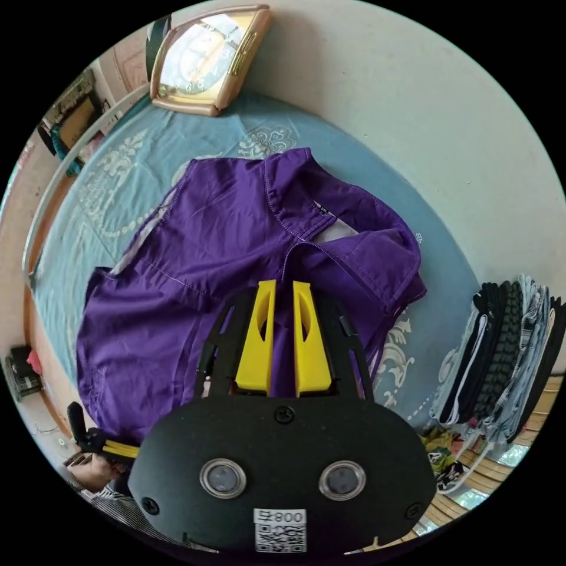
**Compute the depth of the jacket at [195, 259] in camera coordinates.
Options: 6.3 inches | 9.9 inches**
9.9 inches

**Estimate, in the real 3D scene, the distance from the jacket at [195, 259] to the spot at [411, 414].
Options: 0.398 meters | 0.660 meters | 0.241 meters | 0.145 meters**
0.660 meters

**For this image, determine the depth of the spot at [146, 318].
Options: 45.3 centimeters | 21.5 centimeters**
21.5 centimeters

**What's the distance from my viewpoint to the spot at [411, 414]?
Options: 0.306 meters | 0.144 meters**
0.306 meters

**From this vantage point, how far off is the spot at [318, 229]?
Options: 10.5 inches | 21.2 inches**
10.5 inches

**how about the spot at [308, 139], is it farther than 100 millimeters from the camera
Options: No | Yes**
Yes

